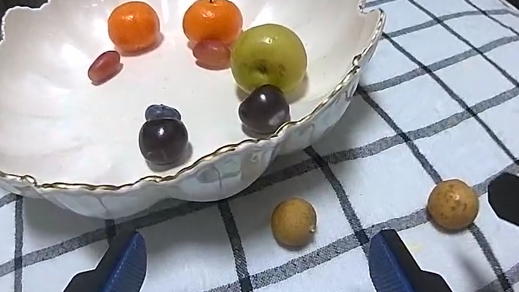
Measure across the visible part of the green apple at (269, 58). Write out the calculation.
Real size ≈ 4.7 cm
Opposite edges: (230, 56), (307, 61)
Size in the image = √((307 − 230)² + (61 − 56)²) = 77 px
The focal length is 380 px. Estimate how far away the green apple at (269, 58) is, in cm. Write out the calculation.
Distance = focal length × real size ÷ size in the image = 380 × 4.7 ÷ 77 = 23.2 cm
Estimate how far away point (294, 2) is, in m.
0.298
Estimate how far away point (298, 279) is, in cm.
17.1
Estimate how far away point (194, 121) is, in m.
0.242
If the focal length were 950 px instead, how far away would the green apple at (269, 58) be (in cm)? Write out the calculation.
Distance = focal length × real size ÷ size in the image = 950 × 4.7 ÷ 77 = 58.0 cm
